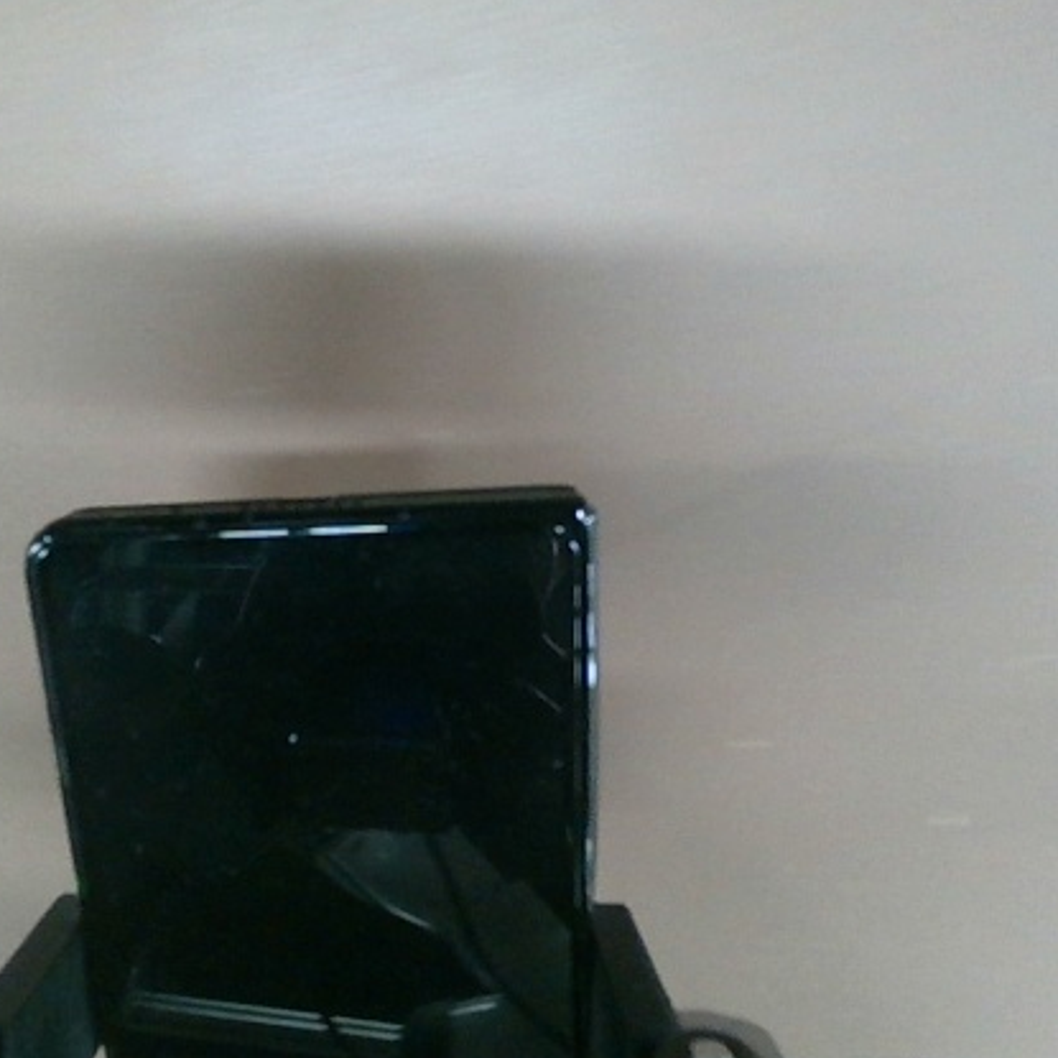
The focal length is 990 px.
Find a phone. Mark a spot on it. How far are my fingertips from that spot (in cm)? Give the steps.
Where the fingertips would meet: at (351, 939), depth: about 16.4 cm
Phone: at (322, 702), depth: about 12.6 cm
Ahead = object depth - fingertip depth = 12.6 - 16.4 = -3.8 cm
Right of the fingertips: about -0.1 cm
Down from the fingertips: about -4.4 cm
Straight-line distance = sqrt(ahead^2 + right^2 + down^2) = sqrt((-3.8)^2 + (-0.1)^2 + (-4.4)^2) = 5.8 cm
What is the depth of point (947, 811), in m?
0.23
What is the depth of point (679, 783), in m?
0.23
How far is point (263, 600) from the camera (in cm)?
12.3
